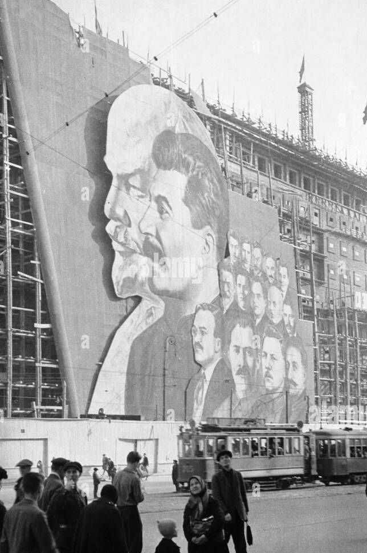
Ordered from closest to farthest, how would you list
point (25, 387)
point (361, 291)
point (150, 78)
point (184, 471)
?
point (184, 471) < point (25, 387) < point (150, 78) < point (361, 291)

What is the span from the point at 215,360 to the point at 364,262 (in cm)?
3087

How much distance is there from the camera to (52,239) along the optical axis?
38.2 m

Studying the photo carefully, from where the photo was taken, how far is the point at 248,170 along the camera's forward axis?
62114 millimetres

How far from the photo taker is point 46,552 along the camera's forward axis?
592 cm

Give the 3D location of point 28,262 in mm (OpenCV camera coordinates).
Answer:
(-7763, -712, 39070)

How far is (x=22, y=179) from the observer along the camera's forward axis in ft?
131

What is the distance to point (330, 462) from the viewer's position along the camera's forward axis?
104 ft

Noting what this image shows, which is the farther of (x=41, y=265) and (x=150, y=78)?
(x=150, y=78)

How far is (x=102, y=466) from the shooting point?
3507 cm

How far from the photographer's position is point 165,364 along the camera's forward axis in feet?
143

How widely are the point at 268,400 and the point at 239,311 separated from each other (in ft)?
21.5

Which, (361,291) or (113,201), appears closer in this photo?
(113,201)

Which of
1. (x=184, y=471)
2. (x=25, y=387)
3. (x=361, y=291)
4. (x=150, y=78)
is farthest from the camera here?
(x=361, y=291)

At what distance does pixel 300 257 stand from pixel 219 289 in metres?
20.0

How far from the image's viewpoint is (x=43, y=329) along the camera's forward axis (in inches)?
1558

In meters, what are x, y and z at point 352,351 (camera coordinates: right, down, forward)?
(14.86, 6.57, 68.97)

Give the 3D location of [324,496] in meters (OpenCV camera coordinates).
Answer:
(4.49, 7.02, 24.83)

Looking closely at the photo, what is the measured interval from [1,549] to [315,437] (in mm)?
26645

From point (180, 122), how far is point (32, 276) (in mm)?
13464

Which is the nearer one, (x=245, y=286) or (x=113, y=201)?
(x=113, y=201)

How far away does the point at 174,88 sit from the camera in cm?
5278

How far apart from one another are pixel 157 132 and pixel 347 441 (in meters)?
20.5
